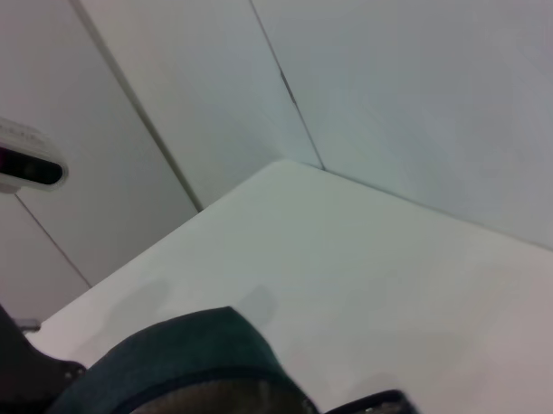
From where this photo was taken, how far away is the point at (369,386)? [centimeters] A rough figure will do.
45cm.

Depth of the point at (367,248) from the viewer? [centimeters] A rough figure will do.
58cm.

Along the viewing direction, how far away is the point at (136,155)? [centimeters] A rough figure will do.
136cm.

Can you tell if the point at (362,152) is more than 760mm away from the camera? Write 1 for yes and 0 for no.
0

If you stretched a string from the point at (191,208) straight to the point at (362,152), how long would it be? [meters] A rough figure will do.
0.92m.

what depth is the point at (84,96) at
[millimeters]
1264mm.

